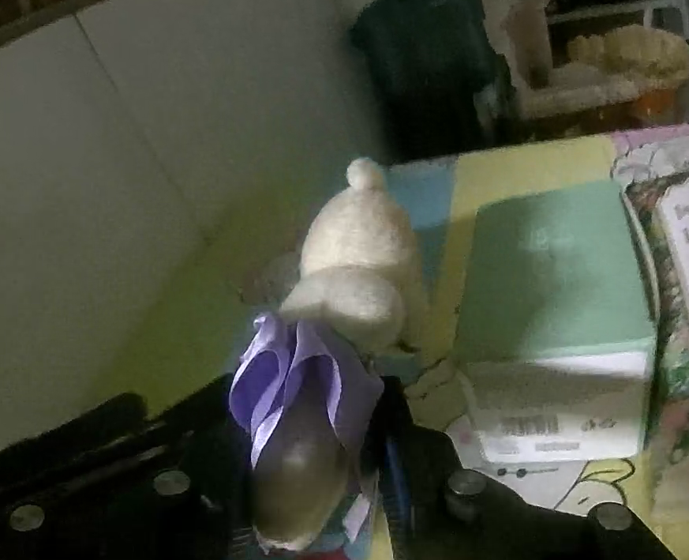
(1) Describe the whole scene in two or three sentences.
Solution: A black gripper reaches over a colorful surface with cartoon-like drawings, and a pale, soft-looking toy with purple fabric lies between its jaws. A green and white box sits to the right, next to other printed items. A pale wall is on the left, and a dark object and a cluttered shelf are blurry in the background.
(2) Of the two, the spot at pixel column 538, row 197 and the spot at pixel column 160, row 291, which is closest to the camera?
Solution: the spot at pixel column 538, row 197
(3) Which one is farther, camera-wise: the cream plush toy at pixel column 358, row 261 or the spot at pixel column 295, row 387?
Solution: the cream plush toy
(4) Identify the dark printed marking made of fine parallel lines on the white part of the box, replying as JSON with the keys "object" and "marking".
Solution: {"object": "box", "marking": "barcode"}
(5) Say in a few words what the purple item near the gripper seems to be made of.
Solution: Thin, ribbon-like fabric
